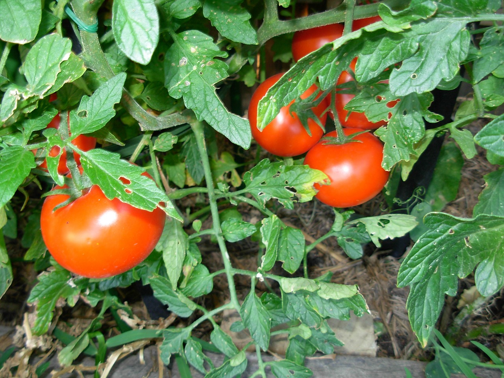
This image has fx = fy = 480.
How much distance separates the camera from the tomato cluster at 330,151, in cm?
The tomato cluster at 330,151 sits about 32.8 centimeters away.
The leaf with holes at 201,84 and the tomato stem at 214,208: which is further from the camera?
The tomato stem lies farther out.
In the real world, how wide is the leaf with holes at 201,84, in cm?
It measures about 3.4 centimeters.
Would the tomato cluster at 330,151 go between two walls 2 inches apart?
No.
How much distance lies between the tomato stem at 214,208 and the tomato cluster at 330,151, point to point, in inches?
The distance is about 3.5 inches.
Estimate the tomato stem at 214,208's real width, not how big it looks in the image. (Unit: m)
Something like 0.005 meters.
